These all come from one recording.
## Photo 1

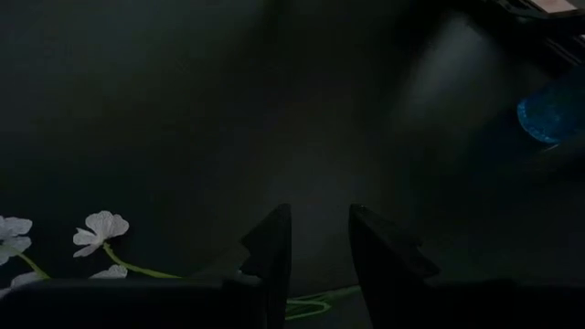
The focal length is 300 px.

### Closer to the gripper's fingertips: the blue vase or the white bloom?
white bloom

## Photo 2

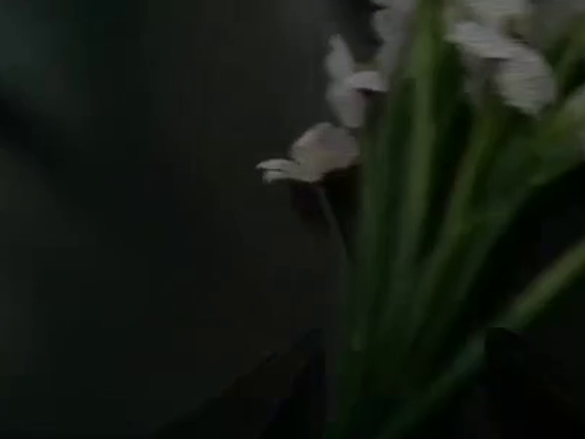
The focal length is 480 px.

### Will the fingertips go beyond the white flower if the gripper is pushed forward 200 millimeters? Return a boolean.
true

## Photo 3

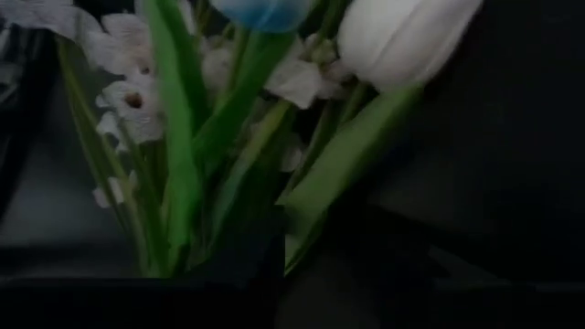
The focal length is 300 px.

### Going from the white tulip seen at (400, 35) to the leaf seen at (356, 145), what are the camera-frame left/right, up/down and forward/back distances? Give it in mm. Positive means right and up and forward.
[-9, -28, 11]

